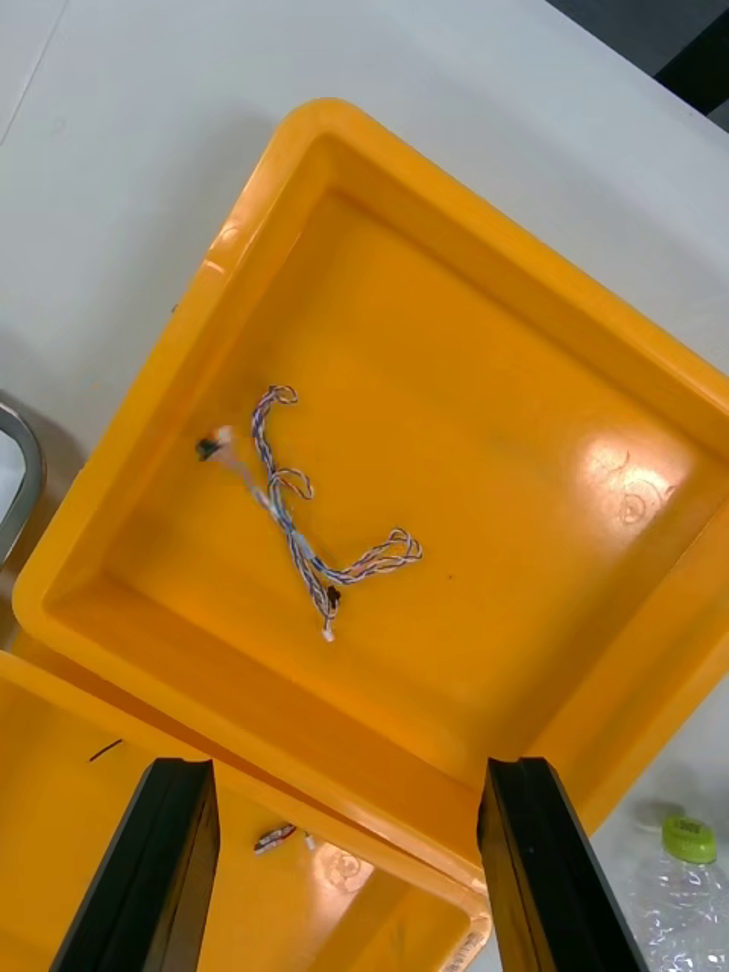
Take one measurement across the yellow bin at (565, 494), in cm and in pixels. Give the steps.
True span ≈ 30.2 cm
Opposite edges: (282, 779), (576, 270)
Span in the image = sqrt((576 - 282)^2 + (779 - 270)^2) = 588 px
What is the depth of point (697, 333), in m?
0.352
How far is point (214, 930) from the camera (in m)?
0.423
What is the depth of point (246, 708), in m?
0.343
